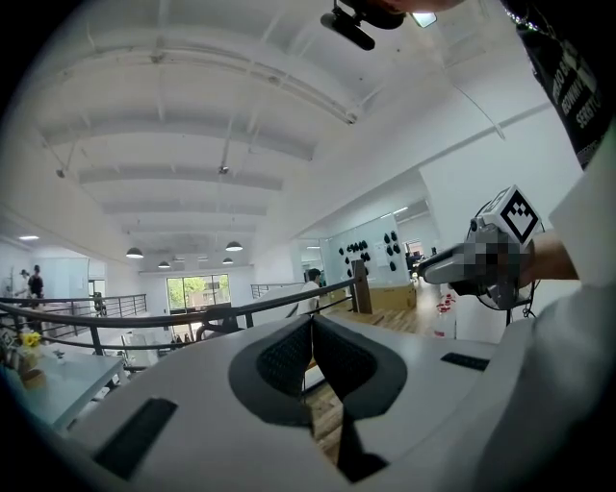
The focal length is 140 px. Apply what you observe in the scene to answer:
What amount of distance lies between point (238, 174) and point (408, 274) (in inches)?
189.91

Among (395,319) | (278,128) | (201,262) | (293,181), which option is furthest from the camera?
(201,262)

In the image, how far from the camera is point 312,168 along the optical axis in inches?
111.65

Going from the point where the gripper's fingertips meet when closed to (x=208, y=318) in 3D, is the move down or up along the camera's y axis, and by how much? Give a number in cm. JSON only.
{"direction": "down", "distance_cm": 49.0}

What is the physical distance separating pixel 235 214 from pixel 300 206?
8.971 ft

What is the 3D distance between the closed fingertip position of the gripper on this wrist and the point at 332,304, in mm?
1734

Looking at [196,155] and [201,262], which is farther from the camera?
[201,262]

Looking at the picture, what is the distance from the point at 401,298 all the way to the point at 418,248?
419.9cm

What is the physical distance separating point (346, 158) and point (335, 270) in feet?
12.24

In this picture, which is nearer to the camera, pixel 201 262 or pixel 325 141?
pixel 325 141

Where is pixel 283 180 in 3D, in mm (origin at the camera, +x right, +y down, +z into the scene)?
(-717, -1783, 3777)

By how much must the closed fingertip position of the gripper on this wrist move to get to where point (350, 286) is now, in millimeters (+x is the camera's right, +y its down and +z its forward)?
(563, 532, 1814)

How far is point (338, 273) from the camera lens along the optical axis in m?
4.91

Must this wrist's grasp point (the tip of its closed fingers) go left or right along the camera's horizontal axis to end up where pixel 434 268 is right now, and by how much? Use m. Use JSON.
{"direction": "right", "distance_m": 0.159}

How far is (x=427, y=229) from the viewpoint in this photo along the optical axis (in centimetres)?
527.9

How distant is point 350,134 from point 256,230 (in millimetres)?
4850

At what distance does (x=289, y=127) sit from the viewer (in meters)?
2.10

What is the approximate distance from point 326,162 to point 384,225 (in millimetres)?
2229

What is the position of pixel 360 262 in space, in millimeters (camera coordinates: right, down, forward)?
(769, 276, 2118)

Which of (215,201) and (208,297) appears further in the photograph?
(208,297)

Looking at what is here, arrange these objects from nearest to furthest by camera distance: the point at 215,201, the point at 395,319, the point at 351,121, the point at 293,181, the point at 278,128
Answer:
the point at 351,121 → the point at 278,128 → the point at 395,319 → the point at 293,181 → the point at 215,201

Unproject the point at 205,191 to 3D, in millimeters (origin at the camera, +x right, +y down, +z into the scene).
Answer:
(-2831, -1447, 3338)

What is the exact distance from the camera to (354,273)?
2098 millimetres

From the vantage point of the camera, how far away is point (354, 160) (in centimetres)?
199.0

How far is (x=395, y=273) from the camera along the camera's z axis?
3.35 meters

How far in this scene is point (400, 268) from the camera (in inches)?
127.37

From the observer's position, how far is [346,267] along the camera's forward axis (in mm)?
4615
